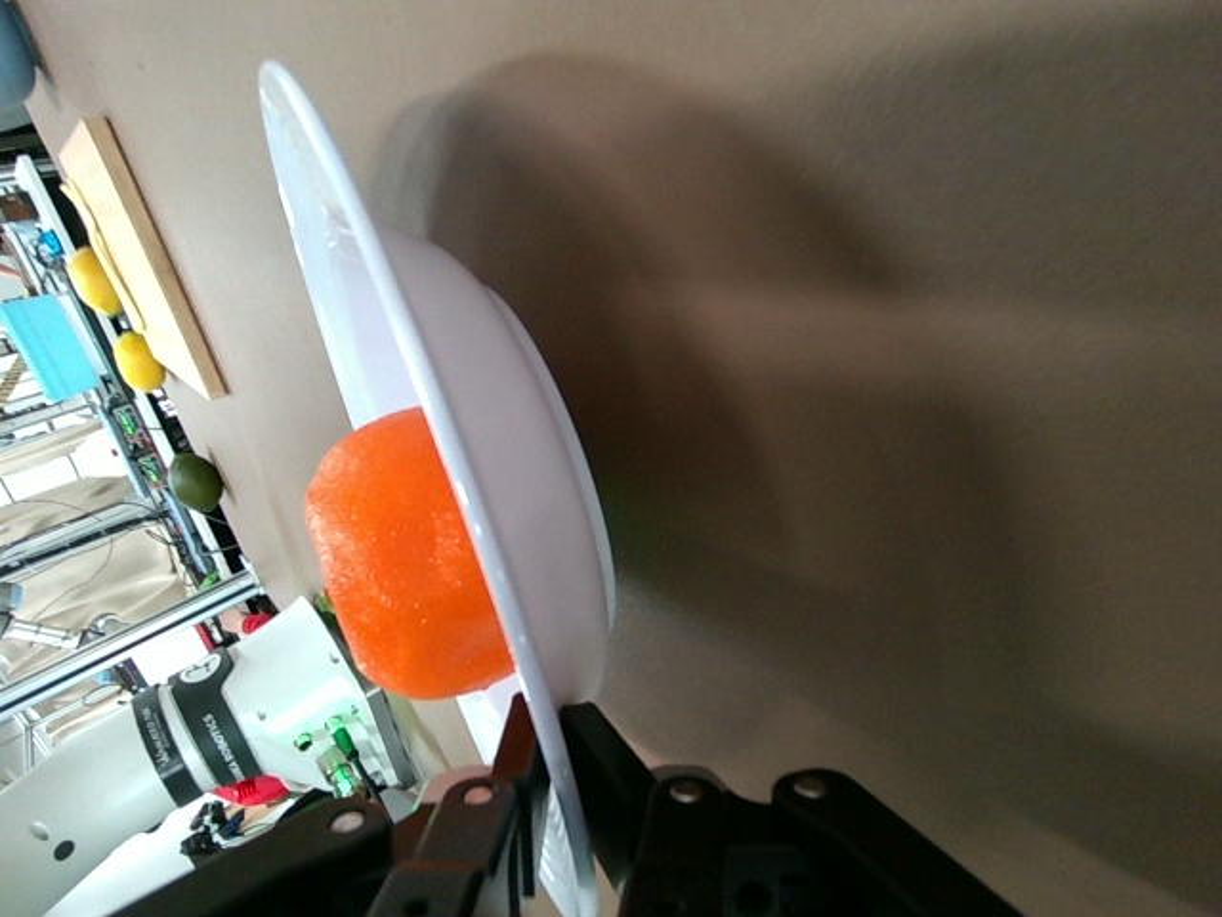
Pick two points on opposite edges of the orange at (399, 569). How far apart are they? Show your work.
Real size ≈ 6.8 cm
Edges: (351, 432), (444, 695)
Apparent size = √((444 − 351)² + (695 − 432)²) = 279 px
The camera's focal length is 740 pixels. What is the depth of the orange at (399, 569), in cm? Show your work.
Depth = focal length × real size ÷ apparent size = 740 × 6.8 ÷ 279 = 18.0 cm
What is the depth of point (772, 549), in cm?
16.3
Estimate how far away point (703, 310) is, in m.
0.150
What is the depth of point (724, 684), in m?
0.201
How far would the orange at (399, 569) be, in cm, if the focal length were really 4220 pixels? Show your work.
Depth = focal length × real size ÷ apparent size = 4220 × 6.8 ÷ 279 = 102.9 cm
